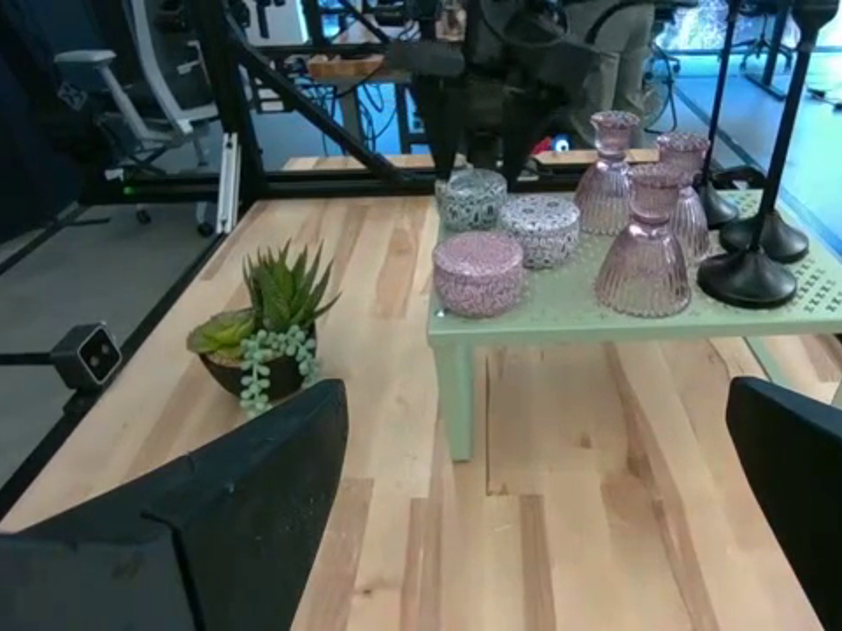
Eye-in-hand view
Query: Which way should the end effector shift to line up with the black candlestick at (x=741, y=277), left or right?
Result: Right, no doubt.
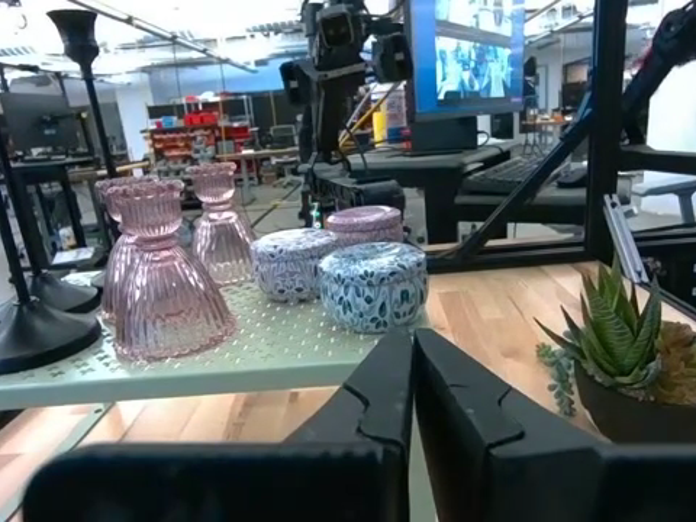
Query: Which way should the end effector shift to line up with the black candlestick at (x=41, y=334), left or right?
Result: Left, no doubt.
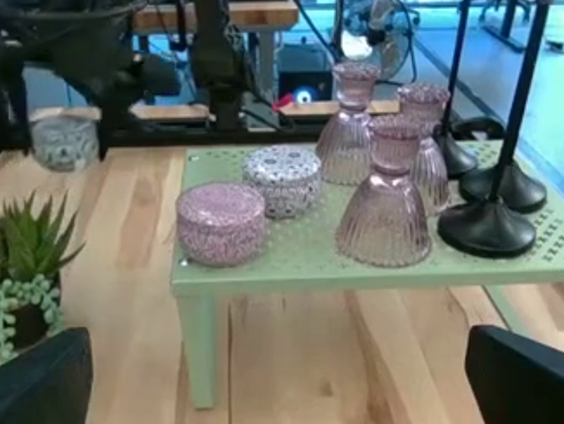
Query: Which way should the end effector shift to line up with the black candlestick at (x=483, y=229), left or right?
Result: Right, no doubt.
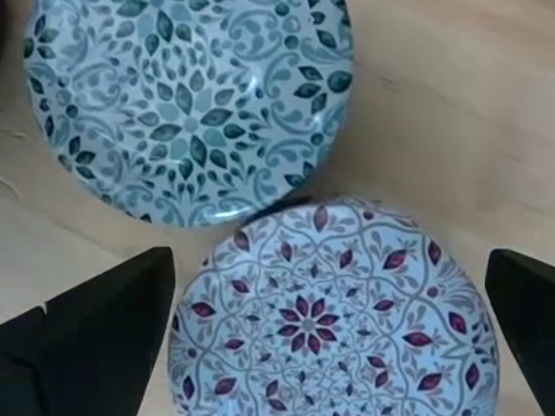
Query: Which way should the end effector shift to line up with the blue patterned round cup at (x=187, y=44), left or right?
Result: Left, no doubt.
